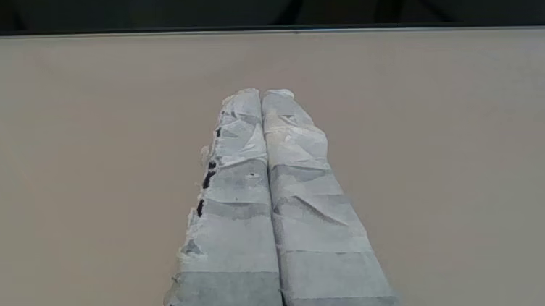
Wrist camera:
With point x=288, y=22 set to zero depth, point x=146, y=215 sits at -3.6 inches.
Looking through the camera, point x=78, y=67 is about 12.1 inches away.
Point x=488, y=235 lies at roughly 9.9 inches from the camera.
